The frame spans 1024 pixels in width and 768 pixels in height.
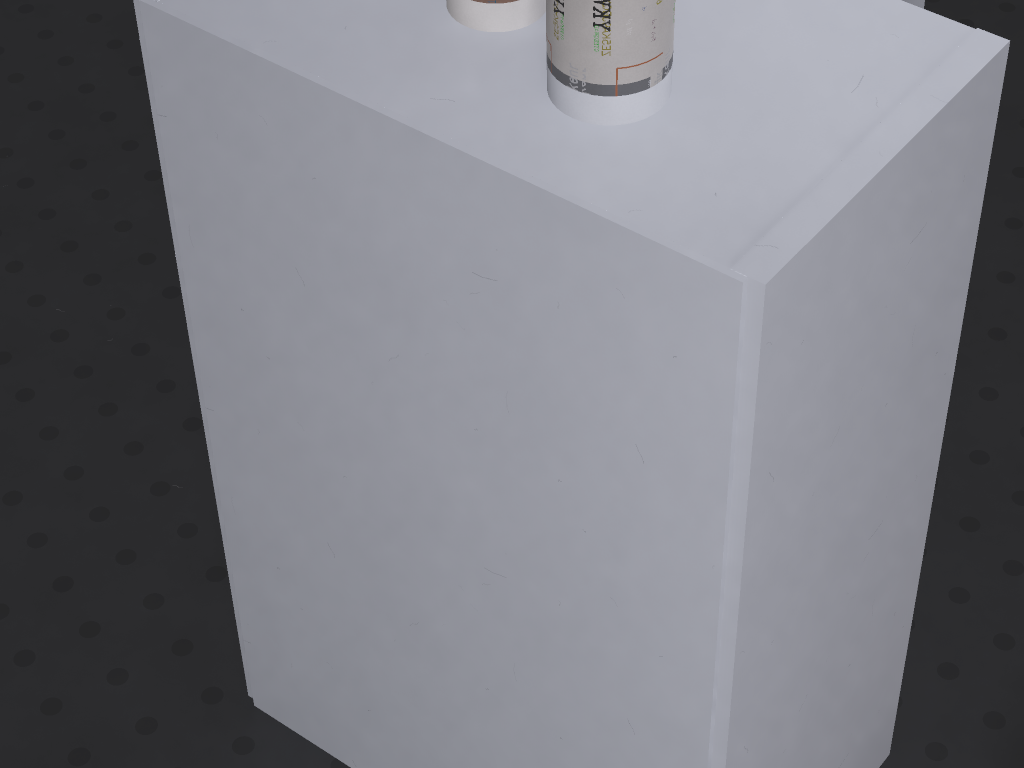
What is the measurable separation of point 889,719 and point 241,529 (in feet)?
1.276

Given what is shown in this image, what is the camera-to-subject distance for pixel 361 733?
4.205 feet

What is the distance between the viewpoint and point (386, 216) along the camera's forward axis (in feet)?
3.178

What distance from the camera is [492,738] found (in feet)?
3.892

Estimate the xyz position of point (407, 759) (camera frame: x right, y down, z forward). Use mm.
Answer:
(-60, 214, 1264)

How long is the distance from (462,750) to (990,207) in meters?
0.686

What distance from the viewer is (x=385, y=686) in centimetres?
122.9

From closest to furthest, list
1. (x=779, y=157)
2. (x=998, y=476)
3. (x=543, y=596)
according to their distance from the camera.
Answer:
(x=779, y=157) → (x=543, y=596) → (x=998, y=476)

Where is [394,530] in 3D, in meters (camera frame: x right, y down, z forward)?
(-0.059, 0.074, 1.123)

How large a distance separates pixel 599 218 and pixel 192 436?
69.2 centimetres

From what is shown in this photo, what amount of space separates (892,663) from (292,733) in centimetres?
36.3

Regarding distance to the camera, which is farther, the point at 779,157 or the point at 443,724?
the point at 443,724

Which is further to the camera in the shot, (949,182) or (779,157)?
(949,182)

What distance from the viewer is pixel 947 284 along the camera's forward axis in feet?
3.371

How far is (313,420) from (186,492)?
39.2 cm

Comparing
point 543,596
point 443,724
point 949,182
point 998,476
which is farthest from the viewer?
point 998,476

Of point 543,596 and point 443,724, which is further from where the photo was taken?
point 443,724

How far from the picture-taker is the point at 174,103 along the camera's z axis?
1021 mm

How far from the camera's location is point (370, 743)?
1282mm

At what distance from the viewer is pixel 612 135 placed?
914mm

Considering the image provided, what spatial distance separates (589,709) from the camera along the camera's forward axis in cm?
110.5

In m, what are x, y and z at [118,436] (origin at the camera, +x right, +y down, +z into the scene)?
(-0.269, 0.036, 1.517)

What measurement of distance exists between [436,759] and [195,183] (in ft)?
1.234
